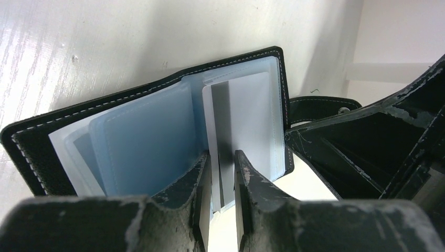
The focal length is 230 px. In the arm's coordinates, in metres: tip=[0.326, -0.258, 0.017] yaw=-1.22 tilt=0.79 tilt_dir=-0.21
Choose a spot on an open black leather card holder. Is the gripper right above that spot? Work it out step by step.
Open black leather card holder: pixel (32, 142)
Going straight down, the gripper lands at: (223, 155)
Offset right in the picture ~ -0.096 m
Offset up in the picture ~ 0.023 m
Picture right, in the arm's axes = (cos(yaw), sin(yaw)) = (cos(-1.22), sin(-1.22)) = (0.344, -0.939)
Picture up, in the arm's axes = (-sin(yaw), cos(yaw)) = (0.939, 0.344)
Move = offset right * picture right + offset up * picture up = -0.096 * (0.344, -0.939) + 0.023 * (0.939, 0.344) = (-0.011, 0.098) m
Target = tip + move = (0.326, -0.258) + (-0.011, 0.098) = (0.315, -0.160) m
Distance to move = sqrt((-0.011)**2 + 0.098**2) = 0.099 m
Lined up (within 0.02 m)? 0.099 >= 0.02, so no
